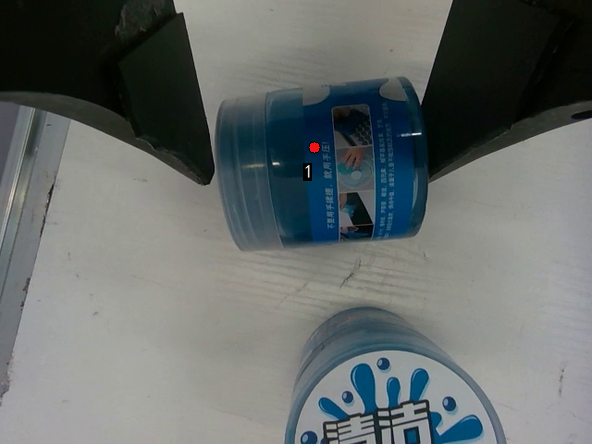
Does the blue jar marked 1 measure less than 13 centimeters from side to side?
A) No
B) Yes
B)
